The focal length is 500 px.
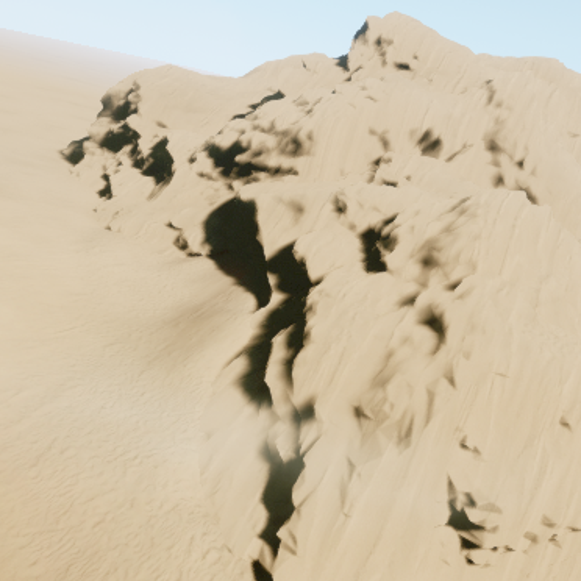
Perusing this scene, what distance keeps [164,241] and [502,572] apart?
35.6 metres

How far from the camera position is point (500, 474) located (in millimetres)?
19111

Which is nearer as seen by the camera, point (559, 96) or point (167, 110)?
point (559, 96)

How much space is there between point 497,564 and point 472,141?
36.2 metres

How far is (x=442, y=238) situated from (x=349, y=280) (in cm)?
575

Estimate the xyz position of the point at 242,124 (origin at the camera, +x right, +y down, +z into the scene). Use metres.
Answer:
(-4.67, -16.48, 48.13)

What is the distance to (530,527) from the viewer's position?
1877 centimetres

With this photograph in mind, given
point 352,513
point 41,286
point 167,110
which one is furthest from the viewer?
point 167,110

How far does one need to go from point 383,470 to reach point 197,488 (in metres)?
7.90

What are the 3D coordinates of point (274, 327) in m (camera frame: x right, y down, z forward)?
(-0.95, 2.04, 29.47)

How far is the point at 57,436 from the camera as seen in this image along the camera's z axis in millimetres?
21989

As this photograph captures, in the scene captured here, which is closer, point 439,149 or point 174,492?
point 174,492

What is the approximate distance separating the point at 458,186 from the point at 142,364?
26077 millimetres

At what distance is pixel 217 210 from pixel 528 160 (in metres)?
28.2

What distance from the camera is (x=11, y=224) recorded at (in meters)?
37.5

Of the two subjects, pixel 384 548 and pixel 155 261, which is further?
pixel 155 261

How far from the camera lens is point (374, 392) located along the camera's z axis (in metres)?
21.5

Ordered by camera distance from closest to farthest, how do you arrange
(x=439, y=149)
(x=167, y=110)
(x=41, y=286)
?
(x=41, y=286) < (x=439, y=149) < (x=167, y=110)

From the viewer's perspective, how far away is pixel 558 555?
63.2ft

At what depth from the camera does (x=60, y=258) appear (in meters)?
36.0

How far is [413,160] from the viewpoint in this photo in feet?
137

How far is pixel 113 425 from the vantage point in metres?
23.2

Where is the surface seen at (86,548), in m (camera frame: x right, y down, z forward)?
(-7.17, 9.02, 18.40)
